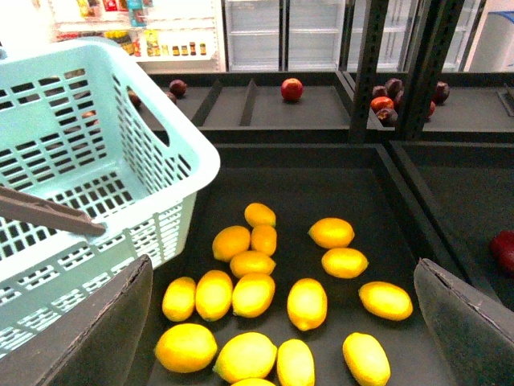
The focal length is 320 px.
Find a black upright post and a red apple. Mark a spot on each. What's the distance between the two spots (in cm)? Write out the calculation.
Black upright post: at (366, 64), depth ~ 82.2 cm
Red apple: at (291, 89), depth ~ 134.3 cm
Difference across the image ~ 17.8 cm
Depth difference = 134.3 - 82.2 = 52.1 cm
Total distance = sqrt(difference across the image**2 + depth difference**2) = sqrt(17.8**2 + 52.1**2) = 55.1 cm
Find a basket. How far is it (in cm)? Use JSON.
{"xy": [96, 186], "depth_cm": 49.0}
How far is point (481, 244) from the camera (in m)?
0.67
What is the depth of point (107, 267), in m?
0.31
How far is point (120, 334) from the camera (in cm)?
8.0
